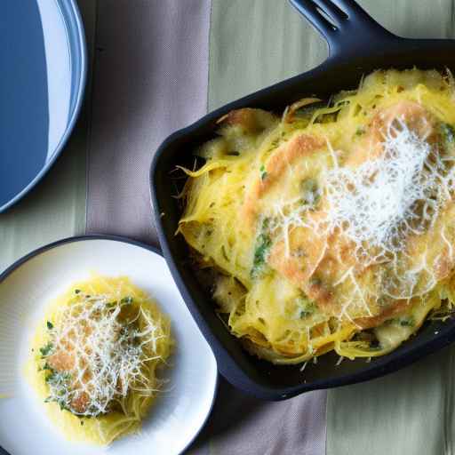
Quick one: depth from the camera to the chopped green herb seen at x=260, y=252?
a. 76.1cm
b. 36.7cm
a

